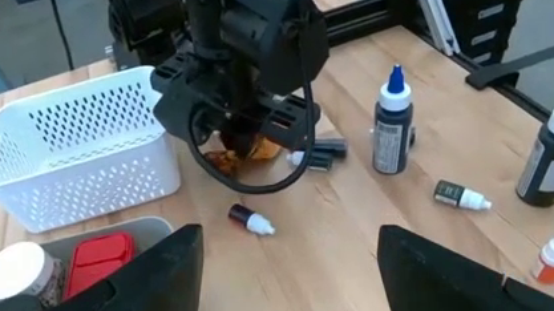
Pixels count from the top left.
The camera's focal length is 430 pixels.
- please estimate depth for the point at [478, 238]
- Around 38.5 cm.
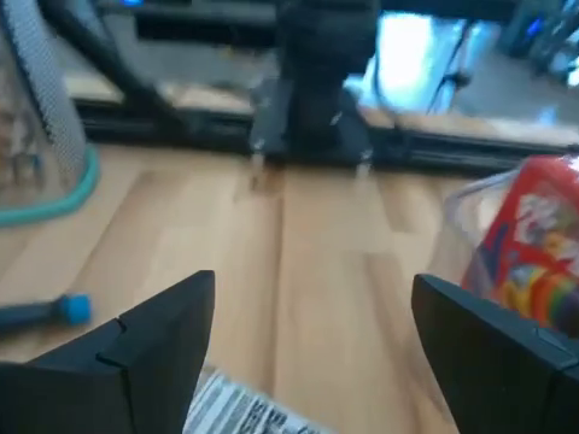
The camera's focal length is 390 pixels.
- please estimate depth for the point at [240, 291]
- Around 26.8 cm.
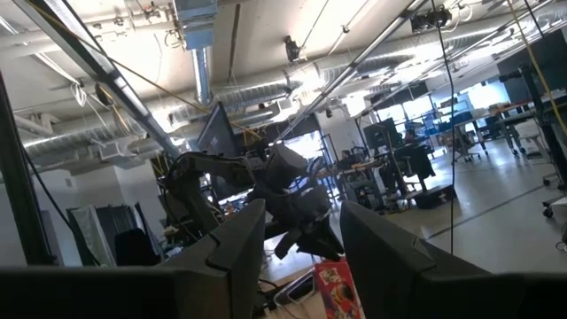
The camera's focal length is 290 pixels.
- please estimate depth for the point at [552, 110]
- Around 220.0 cm.
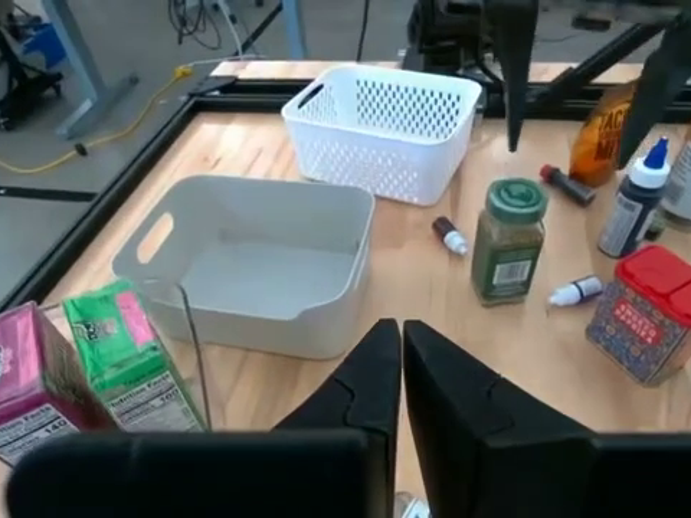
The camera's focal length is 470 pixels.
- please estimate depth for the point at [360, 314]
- Around 41.4 cm.
